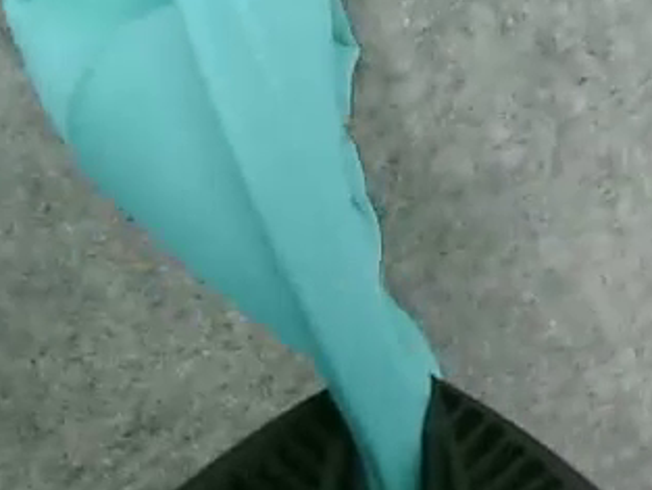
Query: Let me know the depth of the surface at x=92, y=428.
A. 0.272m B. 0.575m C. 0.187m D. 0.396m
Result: A
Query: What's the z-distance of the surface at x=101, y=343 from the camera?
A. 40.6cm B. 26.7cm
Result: B
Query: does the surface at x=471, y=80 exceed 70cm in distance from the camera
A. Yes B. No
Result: B
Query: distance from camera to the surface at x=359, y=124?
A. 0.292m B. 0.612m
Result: A
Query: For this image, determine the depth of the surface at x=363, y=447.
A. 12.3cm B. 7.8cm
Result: A
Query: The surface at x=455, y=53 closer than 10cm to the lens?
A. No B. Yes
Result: A
